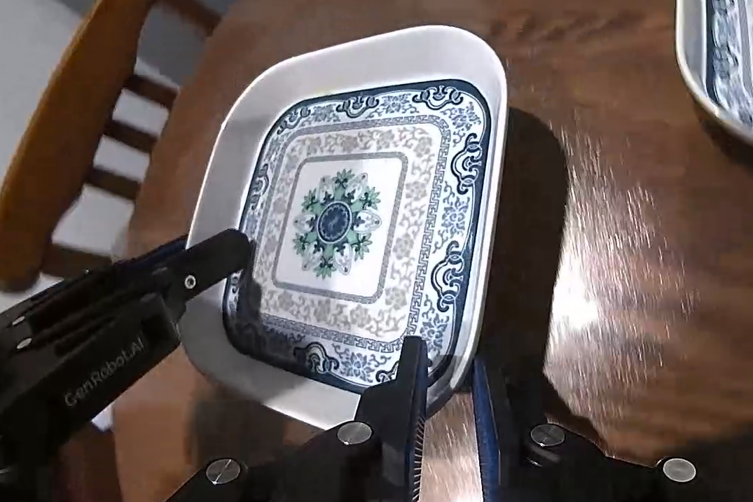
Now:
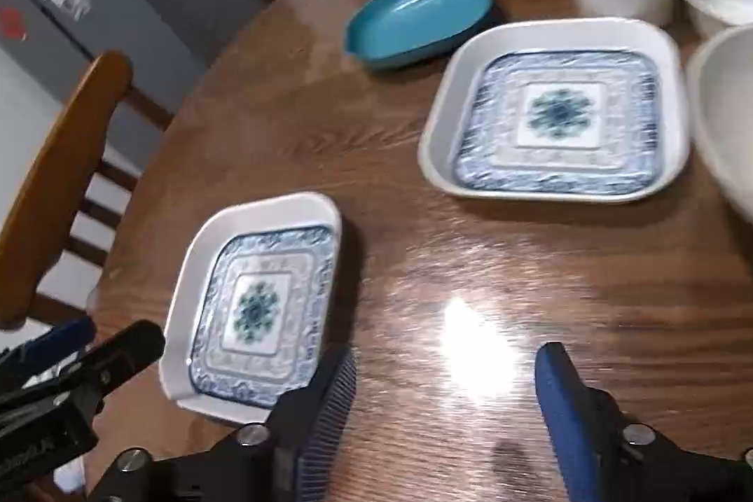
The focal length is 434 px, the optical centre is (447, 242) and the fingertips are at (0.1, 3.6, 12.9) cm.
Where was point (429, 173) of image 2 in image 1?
[695, 89]
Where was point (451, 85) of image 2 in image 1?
out of view
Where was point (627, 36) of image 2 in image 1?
out of view
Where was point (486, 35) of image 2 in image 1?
out of view
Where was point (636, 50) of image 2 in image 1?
out of view
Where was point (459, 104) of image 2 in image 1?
[697, 3]
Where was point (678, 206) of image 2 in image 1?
out of view
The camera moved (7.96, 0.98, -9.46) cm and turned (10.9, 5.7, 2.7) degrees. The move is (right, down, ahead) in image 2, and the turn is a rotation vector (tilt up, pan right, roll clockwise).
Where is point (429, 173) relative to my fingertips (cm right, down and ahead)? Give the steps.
Same point in image 1: (695, 89)
Lens distortion: too large to triangulate
Depth ≈ 23.4 cm
Right of the camera = (x − centre x) × depth ÷ focal length = (429 − 447) × 23.4 ÷ 434 = -1.0 cm
Down from the camera = (y − centre y) × depth ÷ focal length = (173 − 242) × 23.4 ÷ 434 = -3.7 cm
From the fingertips = (right, down, depth) − fingertips = (-1.0, -3.7, 23.4) − (0.1, 3.6, 12.9) = (-1.1, -7.3, 10.5) cm
Would the fingertips close on that exact spot? no
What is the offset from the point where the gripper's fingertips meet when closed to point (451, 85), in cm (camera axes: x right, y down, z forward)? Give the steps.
Same point in image 1: out of view, so can't triangulate
Depth ≈ 26.7 cm
Right of the camera ≈ 0.2 cm
Down from the camera ≈ -10.1 cm
From the fingertips = (right, down, depth) − fingertips = (0.2, -10.1, 26.7) − (0.1, 3.6, 12.9) = (0.1, -13.7, 13.8) cm
Would the fingertips close on that exact spot? no
